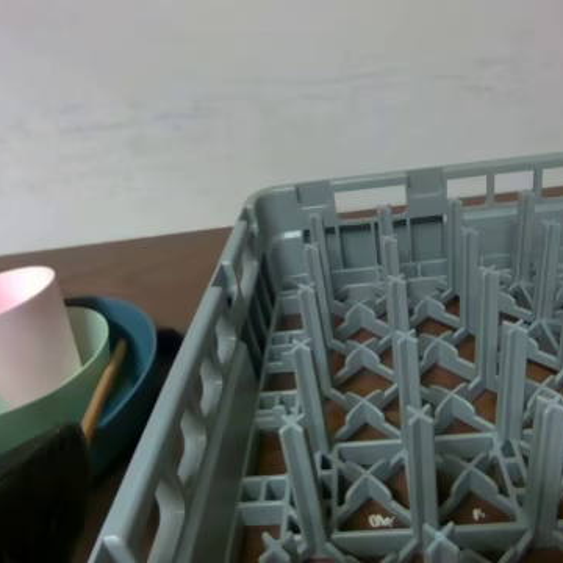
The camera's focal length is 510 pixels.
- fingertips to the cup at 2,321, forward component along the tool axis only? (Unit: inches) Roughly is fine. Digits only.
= 8
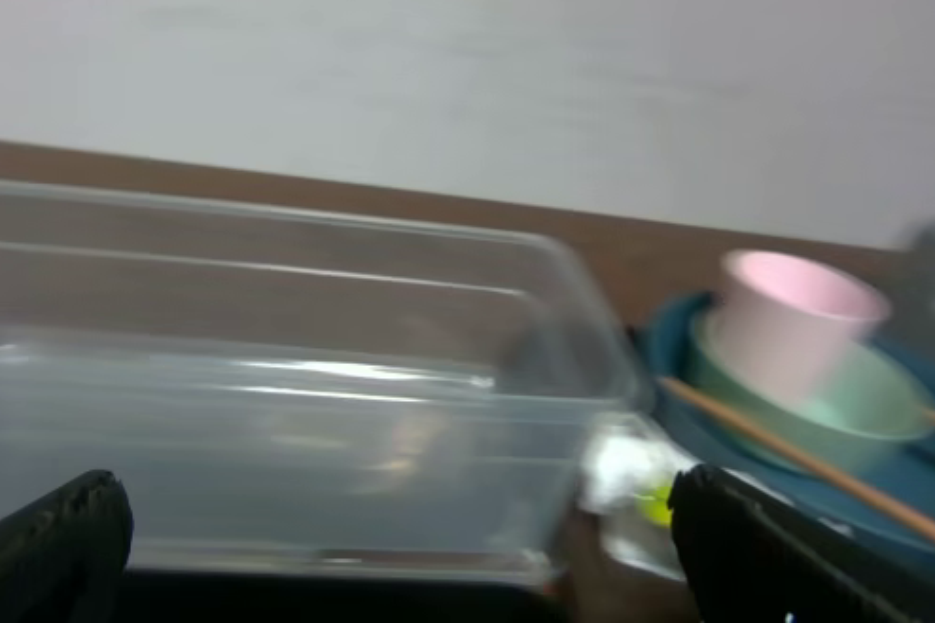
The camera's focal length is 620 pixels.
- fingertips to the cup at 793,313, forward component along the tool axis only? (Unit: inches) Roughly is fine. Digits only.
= 8
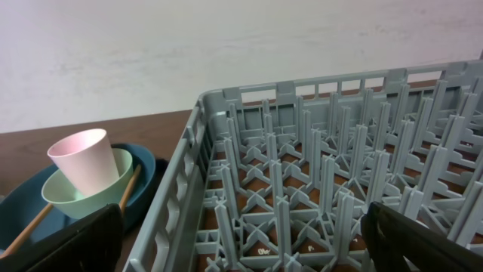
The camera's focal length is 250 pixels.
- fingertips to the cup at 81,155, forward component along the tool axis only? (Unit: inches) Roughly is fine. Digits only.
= 8
